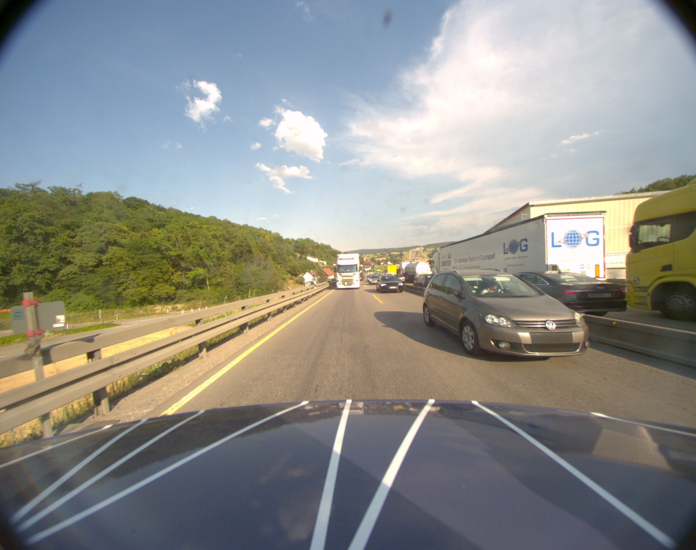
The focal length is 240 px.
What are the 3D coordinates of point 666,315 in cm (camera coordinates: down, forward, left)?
(106, 685, -890)

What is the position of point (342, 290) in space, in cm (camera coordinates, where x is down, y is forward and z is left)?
(135, 2660, 76)

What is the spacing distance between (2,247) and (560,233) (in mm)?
91661

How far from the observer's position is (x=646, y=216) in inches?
286

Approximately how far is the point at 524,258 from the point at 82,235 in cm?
8496

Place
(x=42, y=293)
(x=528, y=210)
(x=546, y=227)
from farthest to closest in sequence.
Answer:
(x=42, y=293)
(x=528, y=210)
(x=546, y=227)

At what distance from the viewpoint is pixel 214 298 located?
73.3 meters

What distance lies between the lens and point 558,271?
1082 cm

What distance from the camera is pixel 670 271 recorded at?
6677 millimetres

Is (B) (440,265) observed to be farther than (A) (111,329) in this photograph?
No

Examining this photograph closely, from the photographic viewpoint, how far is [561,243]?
10829 mm

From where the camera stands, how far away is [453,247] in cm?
2083

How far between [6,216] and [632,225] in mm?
95011

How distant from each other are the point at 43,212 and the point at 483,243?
9081 cm

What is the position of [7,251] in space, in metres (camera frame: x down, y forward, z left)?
(-5.41, 50.31, 70.46)

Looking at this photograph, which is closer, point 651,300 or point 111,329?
point 651,300

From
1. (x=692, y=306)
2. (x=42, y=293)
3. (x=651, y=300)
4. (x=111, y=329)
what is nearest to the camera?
(x=692, y=306)

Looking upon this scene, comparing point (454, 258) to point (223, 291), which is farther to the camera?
point (223, 291)

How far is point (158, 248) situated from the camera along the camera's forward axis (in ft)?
218

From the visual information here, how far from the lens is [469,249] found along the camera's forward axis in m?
18.0

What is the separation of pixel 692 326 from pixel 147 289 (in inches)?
3084

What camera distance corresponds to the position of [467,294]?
6.41 metres

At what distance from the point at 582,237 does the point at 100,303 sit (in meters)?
84.0
